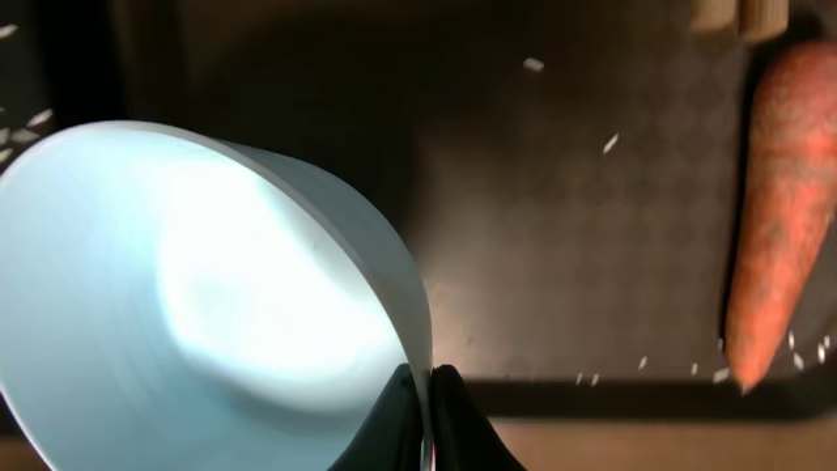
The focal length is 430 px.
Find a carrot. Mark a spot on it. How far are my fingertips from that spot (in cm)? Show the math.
Where the fingertips would meet: pixel (417, 386), depth ≈ 9.5 cm
Carrot: pixel (772, 224), depth ≈ 14.8 cm
Ahead = object depth − fingertip depth = 14.8 − 9.5 = 5.3 cm
Right of the fingertips ≈ 12.4 cm
Down from the fingertips ≈ -3.8 cm
Distance = √(ahead² + right² + down²) = √(5.3² + 12.4² + (-3.8)²) = 14.0 cm
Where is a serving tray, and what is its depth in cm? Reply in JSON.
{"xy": [549, 262], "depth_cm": 17.2}
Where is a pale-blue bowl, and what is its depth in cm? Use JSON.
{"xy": [196, 288], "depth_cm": 13.1}
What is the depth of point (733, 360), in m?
0.173
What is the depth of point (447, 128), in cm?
15.7
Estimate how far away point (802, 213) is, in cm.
14.1
